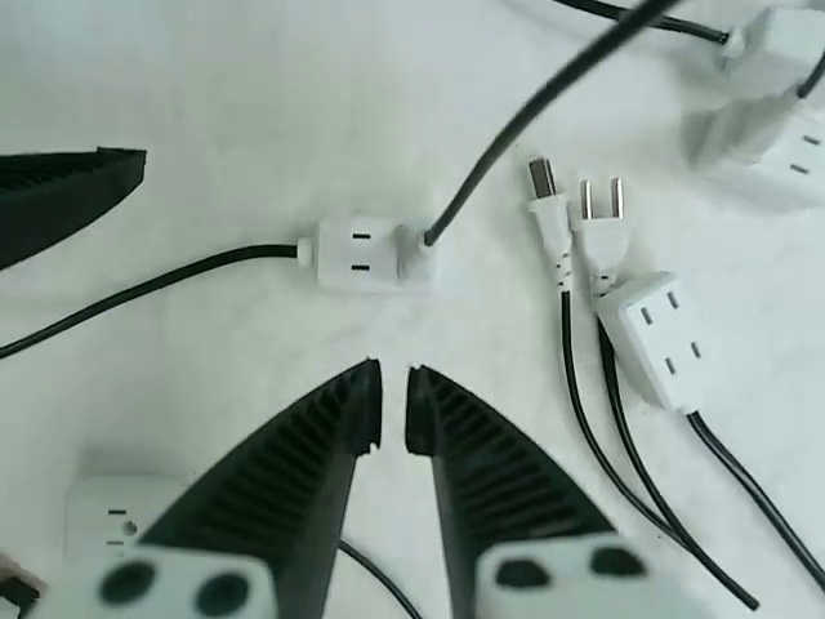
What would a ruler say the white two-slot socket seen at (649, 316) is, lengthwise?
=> 54 millimeters
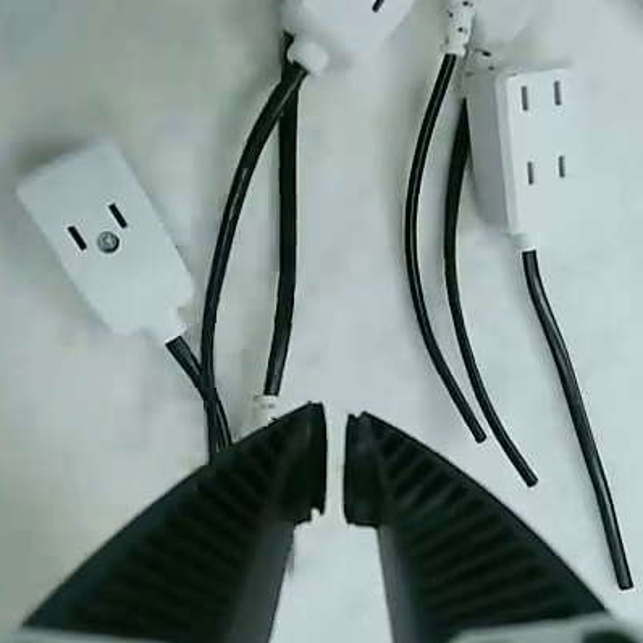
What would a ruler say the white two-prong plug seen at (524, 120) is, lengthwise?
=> 56 millimeters
